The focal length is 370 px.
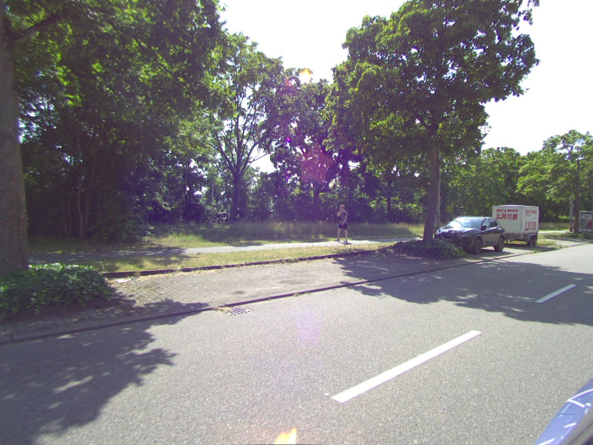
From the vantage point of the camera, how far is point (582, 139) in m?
32.2

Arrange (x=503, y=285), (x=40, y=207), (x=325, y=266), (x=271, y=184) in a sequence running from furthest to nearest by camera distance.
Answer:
(x=271, y=184) > (x=40, y=207) > (x=325, y=266) > (x=503, y=285)

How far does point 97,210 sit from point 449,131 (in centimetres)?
1706

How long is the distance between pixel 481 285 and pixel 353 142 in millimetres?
9390

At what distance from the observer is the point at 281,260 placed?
36.9 feet

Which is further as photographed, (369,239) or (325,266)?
(369,239)

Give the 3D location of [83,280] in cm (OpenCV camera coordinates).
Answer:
(-346, 90, 586)

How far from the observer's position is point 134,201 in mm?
15228

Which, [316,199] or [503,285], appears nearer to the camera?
[503,285]

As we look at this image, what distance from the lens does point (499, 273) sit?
35.7ft

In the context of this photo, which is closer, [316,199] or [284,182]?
[316,199]

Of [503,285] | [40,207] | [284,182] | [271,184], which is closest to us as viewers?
[503,285]

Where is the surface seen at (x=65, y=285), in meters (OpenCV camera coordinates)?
(-3.59, 0.94, 5.59)

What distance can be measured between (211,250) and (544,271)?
10.4 metres

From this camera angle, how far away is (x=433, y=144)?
551 inches

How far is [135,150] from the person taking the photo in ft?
50.0

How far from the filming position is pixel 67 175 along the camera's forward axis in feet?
40.2

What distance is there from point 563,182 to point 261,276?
35505 millimetres

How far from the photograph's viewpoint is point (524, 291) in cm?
817

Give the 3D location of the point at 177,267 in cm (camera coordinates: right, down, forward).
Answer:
(-294, 108, 899)

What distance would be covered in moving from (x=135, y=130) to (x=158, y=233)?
597 centimetres

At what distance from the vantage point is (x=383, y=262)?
1225 cm

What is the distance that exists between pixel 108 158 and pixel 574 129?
36803mm
